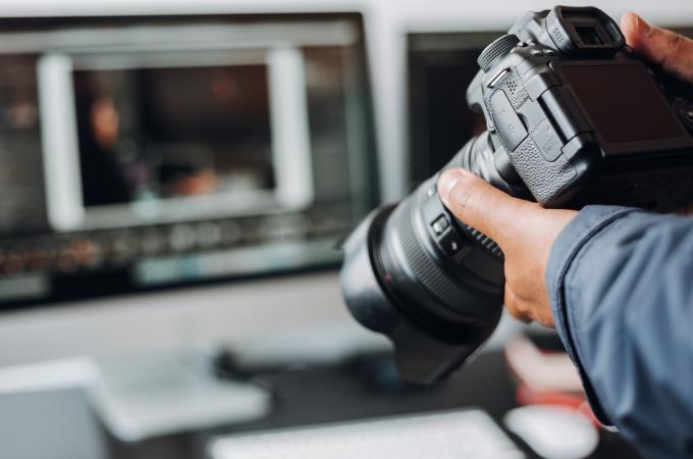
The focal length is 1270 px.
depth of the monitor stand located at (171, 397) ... 117.0 cm
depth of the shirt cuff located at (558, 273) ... 66.3 cm
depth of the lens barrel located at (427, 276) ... 80.0 cm
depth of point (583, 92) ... 68.0 cm
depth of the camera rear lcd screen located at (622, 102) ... 68.5 cm
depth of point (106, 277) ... 110.8 cm
